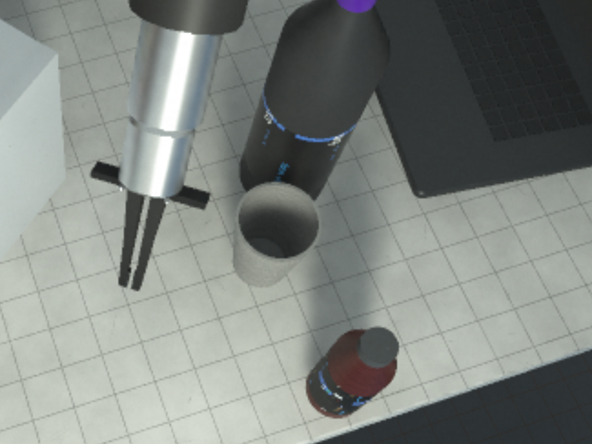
**Question:** Please tell me whether the spot at (57, 421) or the spot at (507, 90) is farther from the camera.
**Answer:** spot at (507, 90)

**Question:** Please tell me whether the spot at (561, 4) or the cup located at (274, 232) is farther from the camera.
**Answer:** spot at (561, 4)

**Question:** Please tell me whether the spot at (288, 162) or the spot at (399, 119) is farther from the camera.
**Answer:** spot at (399, 119)

